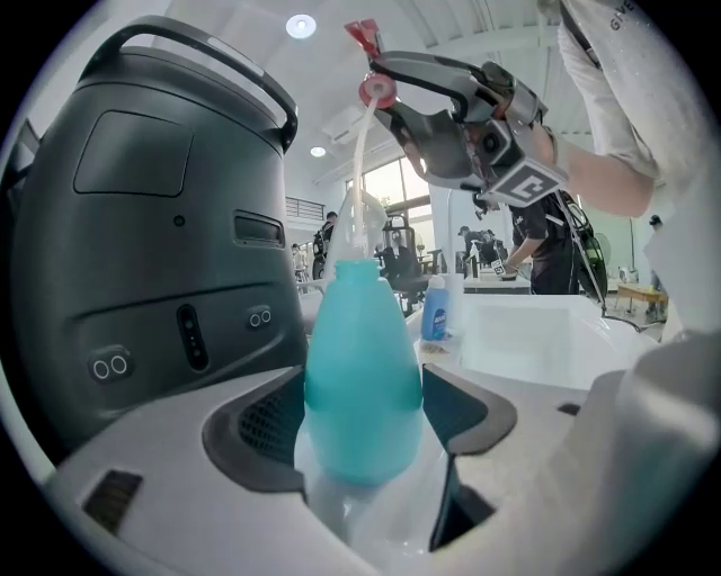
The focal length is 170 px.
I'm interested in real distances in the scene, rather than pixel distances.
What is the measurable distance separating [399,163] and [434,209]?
201.2 cm

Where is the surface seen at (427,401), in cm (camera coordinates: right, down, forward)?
(3.5, 6.3, 7.8)

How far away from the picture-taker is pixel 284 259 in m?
0.34

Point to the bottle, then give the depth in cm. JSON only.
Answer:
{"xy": [364, 370], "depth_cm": 7.2}

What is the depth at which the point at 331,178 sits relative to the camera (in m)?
5.49

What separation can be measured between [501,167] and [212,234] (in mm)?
341

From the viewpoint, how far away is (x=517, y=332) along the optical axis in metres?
0.32

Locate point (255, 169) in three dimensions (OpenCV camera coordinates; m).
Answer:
(-0.206, -0.224, 0.256)

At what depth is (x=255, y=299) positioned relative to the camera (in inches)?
10.29

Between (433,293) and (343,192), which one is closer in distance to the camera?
(433,293)

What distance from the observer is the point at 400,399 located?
0.07 m

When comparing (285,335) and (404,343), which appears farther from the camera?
(285,335)

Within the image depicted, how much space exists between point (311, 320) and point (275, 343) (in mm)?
327

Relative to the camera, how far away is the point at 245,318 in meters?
0.24

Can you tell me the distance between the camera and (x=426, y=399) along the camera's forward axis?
80 mm

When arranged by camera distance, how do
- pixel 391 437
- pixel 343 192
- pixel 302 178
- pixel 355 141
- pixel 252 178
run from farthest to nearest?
pixel 343 192 → pixel 302 178 → pixel 355 141 → pixel 252 178 → pixel 391 437

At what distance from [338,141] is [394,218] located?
4429 millimetres

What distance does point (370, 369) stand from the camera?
0.236ft
